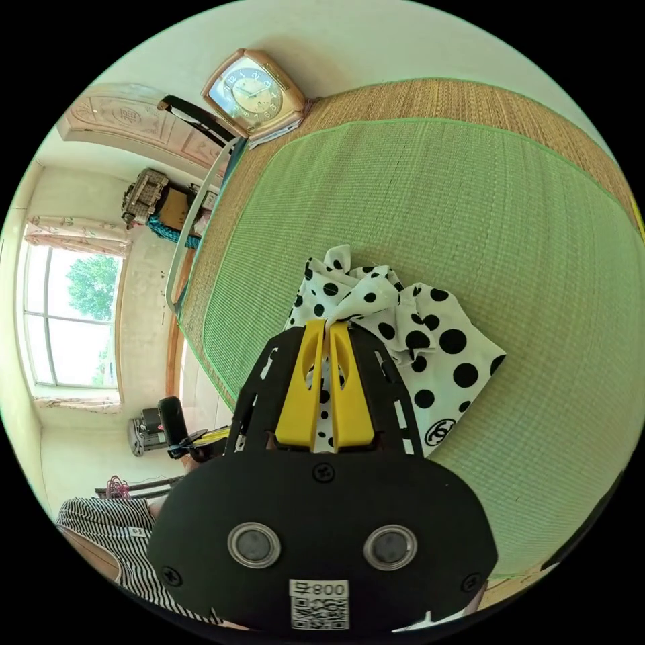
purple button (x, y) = no purple button in view
measured depth of the metal bed rail = 58.4 centimeters
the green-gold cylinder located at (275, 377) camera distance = not in frame
front-most of the point at (281, 239), the point at (291, 392) = the point at (291, 392)
camera depth of the point at (375, 244) = 23.9 centimeters
